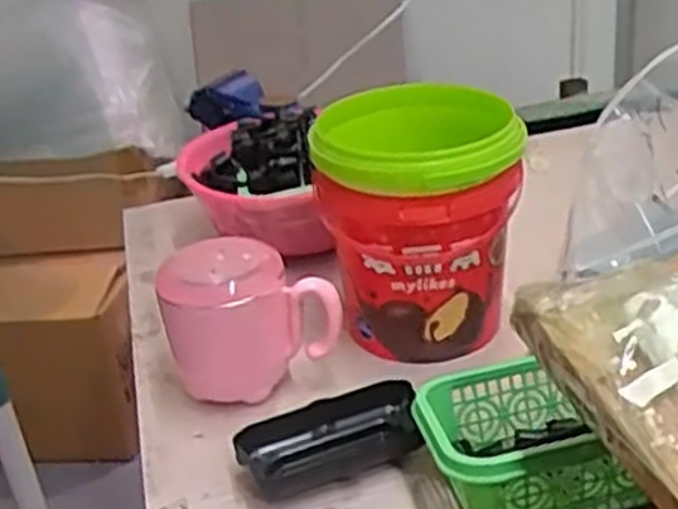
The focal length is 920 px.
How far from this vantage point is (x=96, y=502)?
67.76 inches

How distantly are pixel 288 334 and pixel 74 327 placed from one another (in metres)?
1.13

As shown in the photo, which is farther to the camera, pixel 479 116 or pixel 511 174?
pixel 479 116

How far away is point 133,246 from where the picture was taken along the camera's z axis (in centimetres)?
82.1

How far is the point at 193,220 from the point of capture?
845 mm

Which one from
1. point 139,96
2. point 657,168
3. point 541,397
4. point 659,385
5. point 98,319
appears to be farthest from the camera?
point 139,96

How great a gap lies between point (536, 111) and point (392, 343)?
1.699ft

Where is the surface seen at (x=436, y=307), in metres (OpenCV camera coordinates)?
(0.063, 0.034, 0.591)

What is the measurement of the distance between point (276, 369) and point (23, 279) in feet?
3.72

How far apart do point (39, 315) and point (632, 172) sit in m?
1.25

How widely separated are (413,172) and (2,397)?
2.775 ft

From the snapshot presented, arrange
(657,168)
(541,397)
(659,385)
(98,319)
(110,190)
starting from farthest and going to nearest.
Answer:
(98,319) > (110,190) > (657,168) > (541,397) > (659,385)

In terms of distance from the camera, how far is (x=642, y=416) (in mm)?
332

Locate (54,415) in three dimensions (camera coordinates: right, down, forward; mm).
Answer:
(-518, 293, 1699)

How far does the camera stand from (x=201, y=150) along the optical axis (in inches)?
31.85

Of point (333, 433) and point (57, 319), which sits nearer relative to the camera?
point (333, 433)

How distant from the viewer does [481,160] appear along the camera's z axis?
543 millimetres

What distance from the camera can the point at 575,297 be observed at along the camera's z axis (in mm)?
407

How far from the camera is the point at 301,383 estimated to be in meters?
0.62

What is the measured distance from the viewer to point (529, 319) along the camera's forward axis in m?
0.41

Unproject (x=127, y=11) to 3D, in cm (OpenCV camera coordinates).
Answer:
(-38.9, -44.9, 171.1)

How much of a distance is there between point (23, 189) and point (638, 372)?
99.5 cm

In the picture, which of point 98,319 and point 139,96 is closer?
point 98,319
